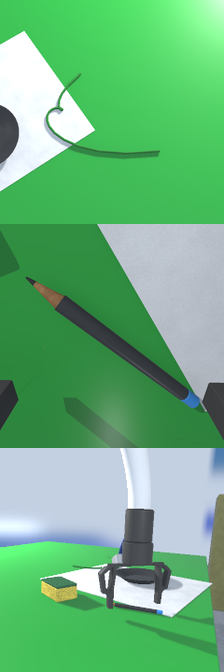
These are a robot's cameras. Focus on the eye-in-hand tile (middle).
Along the gripper's forward direction, how far do the fingertips have left to the pen at x=115, y=343? Answer in m.
=> 0.010m along the approach axis.
As viewed from the wrist camera, by how much is the pen at x=115, y=343 above or below the gripper's line? Answer in m.
=> It's 0.026m up.
